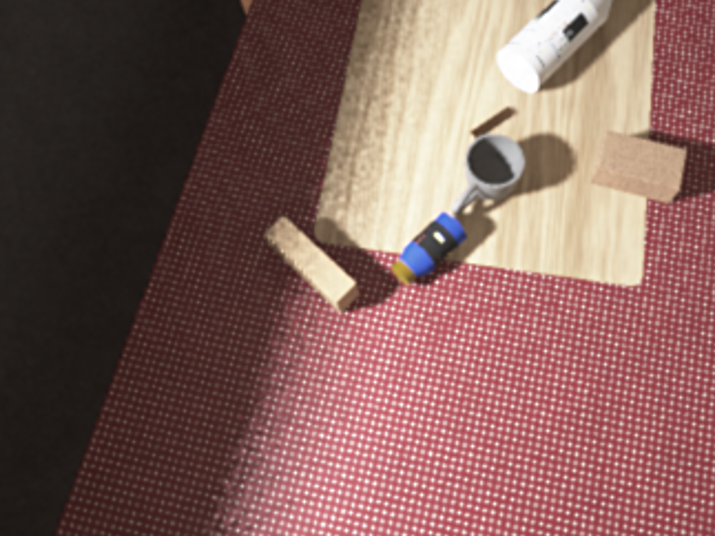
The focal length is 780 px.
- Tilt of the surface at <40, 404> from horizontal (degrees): 90
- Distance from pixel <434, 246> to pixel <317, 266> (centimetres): 14
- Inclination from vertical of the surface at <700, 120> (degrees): 90
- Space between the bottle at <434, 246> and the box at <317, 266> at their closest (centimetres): 5
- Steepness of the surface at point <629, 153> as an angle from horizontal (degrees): 0
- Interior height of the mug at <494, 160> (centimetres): 5
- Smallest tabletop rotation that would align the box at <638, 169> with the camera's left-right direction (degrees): 18
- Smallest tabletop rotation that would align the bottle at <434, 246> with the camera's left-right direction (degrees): 43
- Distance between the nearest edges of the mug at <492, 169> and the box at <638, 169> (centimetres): 9
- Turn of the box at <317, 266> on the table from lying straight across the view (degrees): 45
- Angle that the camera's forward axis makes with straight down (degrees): 17
